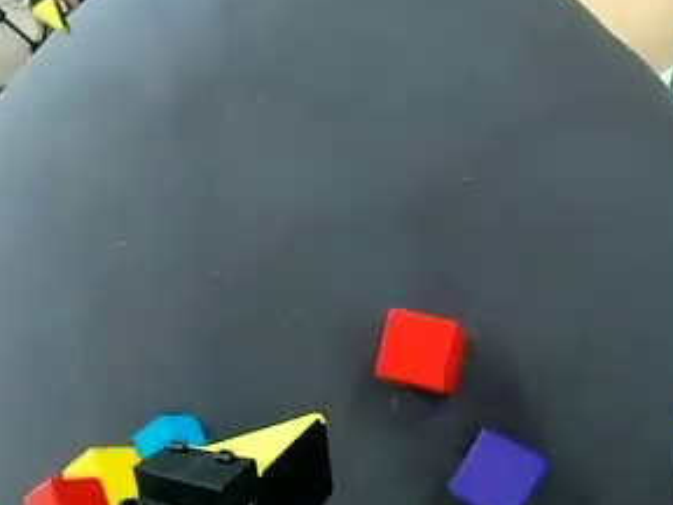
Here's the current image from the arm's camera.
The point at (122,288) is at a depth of 34 cm.
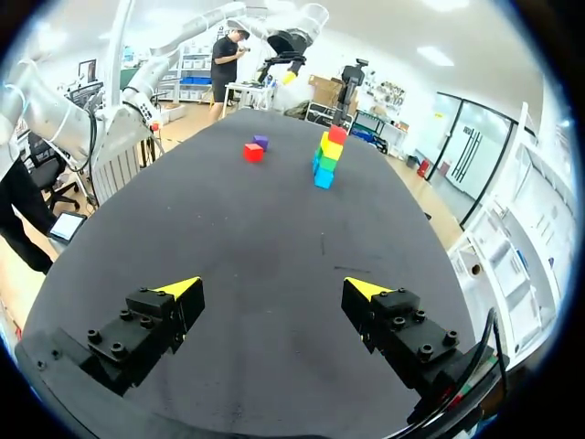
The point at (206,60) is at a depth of 329 cm.
